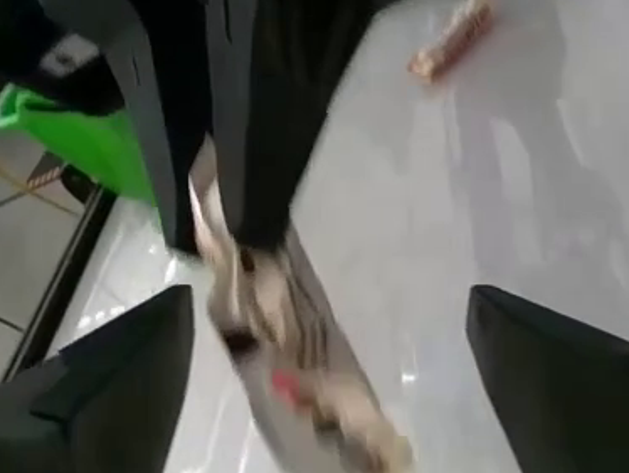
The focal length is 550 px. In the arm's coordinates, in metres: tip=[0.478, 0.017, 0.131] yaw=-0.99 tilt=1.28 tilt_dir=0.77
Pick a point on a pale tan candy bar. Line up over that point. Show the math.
Pale tan candy bar: at (471, 21)
Going straight down, the gripper lands at: (341, 314)
Gap right in the picture ≈ 0.069 m
Gap up in the picture ≈ 0.289 m
Picture right, in the arm's axes = (cos(yaw), sin(yaw)) = (cos(-0.99), sin(-0.99)) = (0.549, -0.836)
Picture up, in the arm's axes = (-sin(yaw), cos(yaw)) = (0.836, 0.549)
Move = gap right * picture right + gap up * picture up = 0.069 * (0.549, -0.836) + 0.289 * (0.836, 0.549) = (0.279, 0.101) m
Target = tip + move = (0.478, 0.017) + (0.279, 0.101) = (0.757, 0.118) m
Length of the move = sqrt(0.279^2 + 0.101^2) = 0.297 m
Lined up before the move (within 0.02 m)? 0.297 >= 0.02, so no
